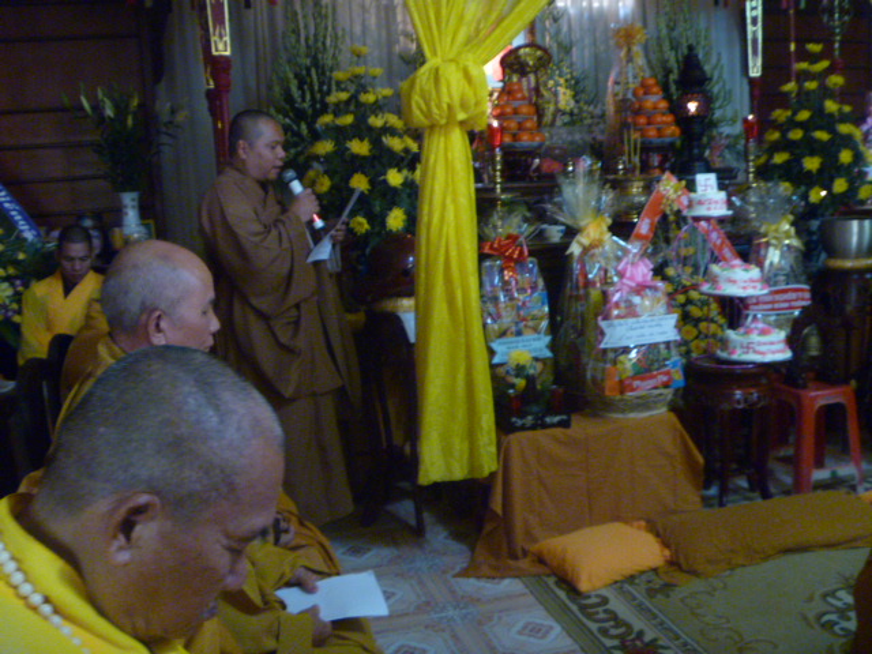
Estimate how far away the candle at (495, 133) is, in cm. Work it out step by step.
Endpoints: (493, 120), (497, 149)
True span ≈ 13.3 cm
Span in the image = √((497 - 493)² + (149 - 120)²) = 29 px
Focal length ≈ 880 px
Depth = focal length × true span / span in the image = 880 × 13.3 / 29 = 403.6 cm
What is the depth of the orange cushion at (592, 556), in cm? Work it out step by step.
Endpoints: (531, 548), (670, 559)
True span ≈ 48.9 cm
Span in the image = √((670 - 531)² + (559 - 548)²) = 139 px
Depth = focal length × true span / span in the image = 880 × 48.9 / 139 = 309.6 cm
